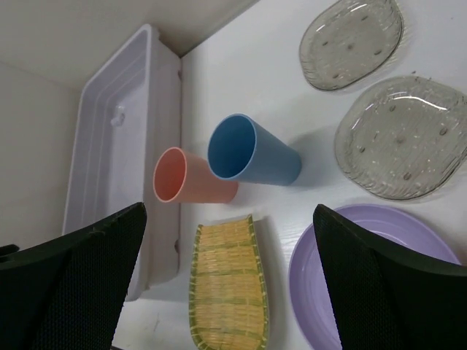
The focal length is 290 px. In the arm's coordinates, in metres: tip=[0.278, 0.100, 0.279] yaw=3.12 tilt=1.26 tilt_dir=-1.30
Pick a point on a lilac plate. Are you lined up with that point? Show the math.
Lilac plate: at (390, 222)
Going straight down, the gripper lands at: (386, 234)
Error right in the image: about 0.010 m
Error up in the image: about 0.012 m
Image right, in the arm's axes = (cos(yaw), sin(yaw)) = (cos(3.12), sin(3.12)) = (-1.000, 0.022)
Image up, in the arm's axes = (-sin(yaw), cos(yaw)) = (-0.022, -1.000)
Move = error right * image right + error up * image up = 0.010 * (-1.000, 0.022) + 0.012 * (-0.022, -1.000) = (-0.010, -0.012) m
New position = tip + move = (0.278, 0.100) + (-0.010, -0.012) = (0.268, 0.088) m
Length of the move = sqrt((-0.010)^2 + (-0.012)^2) = 0.016 m
Lined up (within 0.02 m)? 0.016 < 0.02, so yes
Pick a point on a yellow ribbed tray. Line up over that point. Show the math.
Yellow ribbed tray: at (229, 319)
Going straight down, the gripper lands at: (386, 234)
Error right in the image: about -0.247 m
Error up in the image: about -0.124 m
Image right, in the arm's axes = (cos(yaw), sin(yaw)) = (cos(3.12), sin(3.12)) = (-1.000, 0.022)
Image up, in the arm's axes = (-sin(yaw), cos(yaw)) = (-0.022, -1.000)
Move = error right * image right + error up * image up = -0.247 * (-1.000, 0.022) + (-0.124) * (-0.022, -1.000) = (0.250, 0.119) m
New position = tip + move = (0.278, 0.100) + (0.250, 0.119) = (0.528, 0.219) m
Length of the move = sqrt(0.250^2 + 0.119^2) = 0.277 m
Lined up before moving (within 0.02 m)? 0.277 >= 0.02, so no
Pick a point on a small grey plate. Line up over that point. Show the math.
Small grey plate: at (401, 138)
Going straight down, the gripper lands at: (386, 234)
Error right in the image: about 0.032 m
Error up in the image: about 0.113 m
Image right, in the arm's axes = (cos(yaw), sin(yaw)) = (cos(3.12), sin(3.12)) = (-1.000, 0.022)
Image up, in the arm's axes = (-sin(yaw), cos(yaw)) = (-0.022, -1.000)
Move = error right * image right + error up * image up = 0.032 * (-1.000, 0.022) + 0.113 * (-0.022, -1.000) = (-0.034, -0.112) m
New position = tip + move = (0.278, 0.100) + (-0.034, -0.112) = (0.244, -0.012) m
Length of the move = sqrt((-0.034)^2 + (-0.112)^2) = 0.117 m
Lined up before moving (within 0.02 m)? 0.117 >= 0.02, so no
